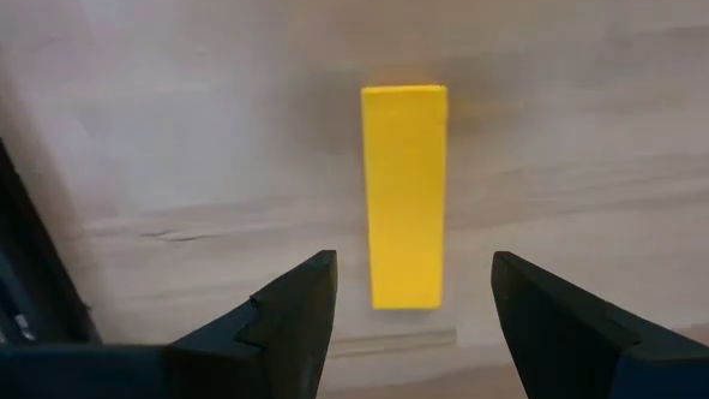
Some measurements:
gripper tip distance to the bar at (403, 194) - 4 cm
